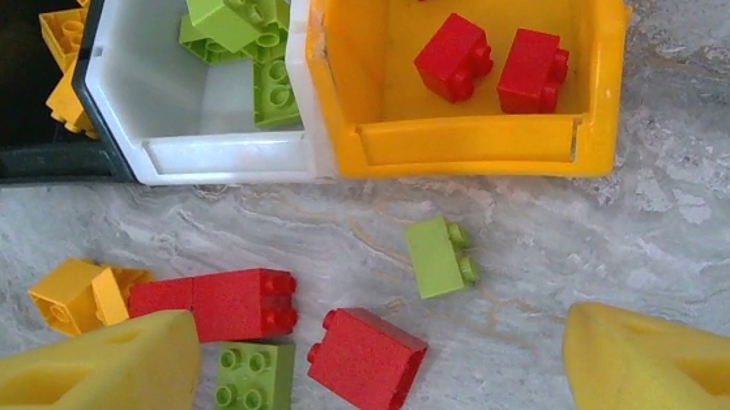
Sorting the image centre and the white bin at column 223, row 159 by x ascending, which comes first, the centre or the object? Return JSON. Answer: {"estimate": "the object"}
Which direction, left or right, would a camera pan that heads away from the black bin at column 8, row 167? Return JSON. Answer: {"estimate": "right"}
